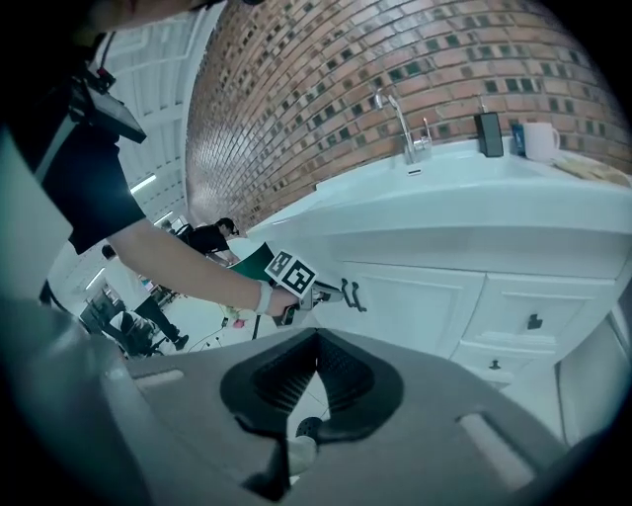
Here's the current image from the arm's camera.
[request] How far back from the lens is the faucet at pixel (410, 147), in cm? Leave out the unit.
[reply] 39.2
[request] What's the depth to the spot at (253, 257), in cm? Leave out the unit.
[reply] 148.5
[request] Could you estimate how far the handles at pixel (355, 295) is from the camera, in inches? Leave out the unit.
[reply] 15.2
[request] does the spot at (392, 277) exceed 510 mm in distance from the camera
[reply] no
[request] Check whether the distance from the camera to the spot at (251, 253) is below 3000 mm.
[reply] yes
